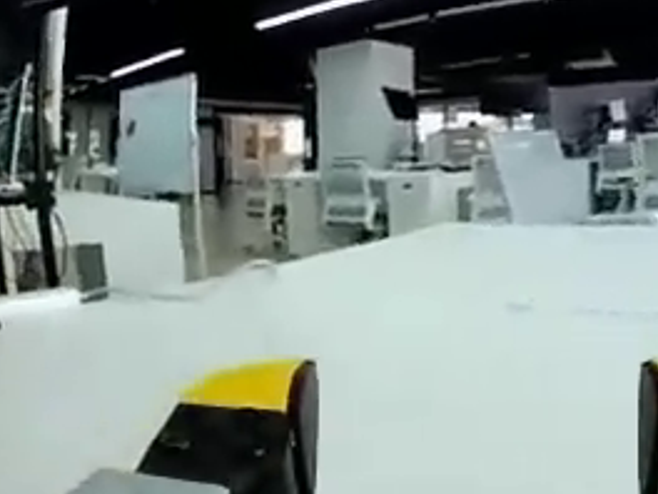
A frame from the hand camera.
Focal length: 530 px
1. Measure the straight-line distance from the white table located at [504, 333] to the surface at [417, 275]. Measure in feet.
1.0
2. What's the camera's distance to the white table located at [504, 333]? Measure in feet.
1.7
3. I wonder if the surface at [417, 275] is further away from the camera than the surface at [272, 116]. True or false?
false
